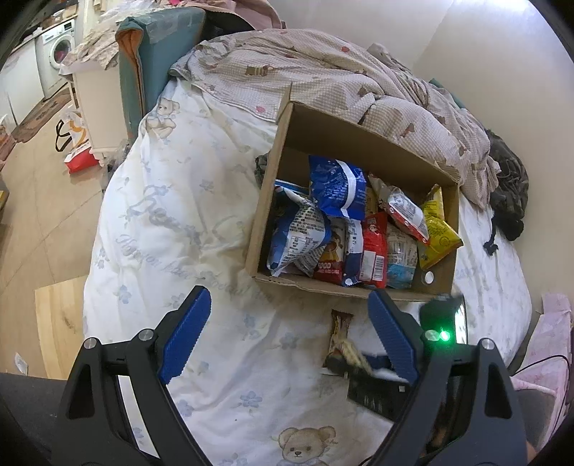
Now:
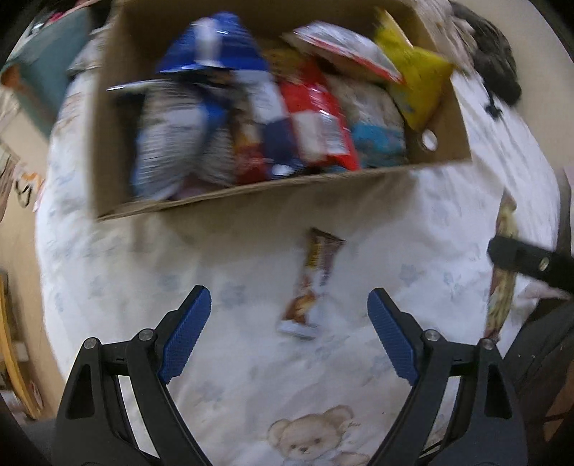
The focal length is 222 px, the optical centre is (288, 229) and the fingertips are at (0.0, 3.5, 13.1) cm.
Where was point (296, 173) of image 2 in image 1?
[353, 285]
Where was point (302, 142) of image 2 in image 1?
[363, 268]
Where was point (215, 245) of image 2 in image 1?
[287, 307]
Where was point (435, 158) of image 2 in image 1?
[427, 291]
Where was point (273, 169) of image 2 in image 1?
[345, 280]
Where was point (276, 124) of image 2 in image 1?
[354, 254]
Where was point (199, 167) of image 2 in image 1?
[299, 259]
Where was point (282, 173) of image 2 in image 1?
[347, 283]
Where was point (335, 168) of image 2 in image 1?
[371, 286]
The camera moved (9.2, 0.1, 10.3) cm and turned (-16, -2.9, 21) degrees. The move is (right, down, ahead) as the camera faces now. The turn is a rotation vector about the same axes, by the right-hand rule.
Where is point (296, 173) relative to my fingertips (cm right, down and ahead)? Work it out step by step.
In image 1: (353, 285)
Lens distortion: too large to triangulate
Estimated depth: about 15.3 cm
Right of the camera = (x - centre x) * depth / focal length = (296 - 288) * 15.3 / 222 = 0.6 cm
Down from the camera = (y - centre y) * depth / focal length = (173 - 229) * 15.3 / 222 = -3.9 cm
Offset = (right, down, depth) - fingertips = (0.6, -3.9, 15.3) - (0.0, 3.5, 13.1) = (0.6, -7.4, 2.2) cm
Between the fingers? no
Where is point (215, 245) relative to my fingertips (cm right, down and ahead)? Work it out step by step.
In image 1: (287, 307)
Lens distortion: small
With the camera's turn undone = (287, 307) rotated by (16, 2.9, -21) degrees = (314, 237)
Parallax in x = 314 - 215 = 99 px
Pixels from centre = 314 - 288 = 26 px
Depth = (focal length * move right - pixels from centre * move ahead) / parallax = (222 * 9.2 - 26 * 10.3) / 99 = (2042.4 - 267.8) / 99 = 1774.6 / 99 = 17.9 cm
Right of the camera: about -6.1 cm
Down from the camera: about 1.3 cm
Offset = (right, down, depth) - fingertips = (-6.1, 1.3, 17.9) - (0.0, 3.5, 13.1) = (-6.1, -2.2, 4.8) cm
Between the fingers? no
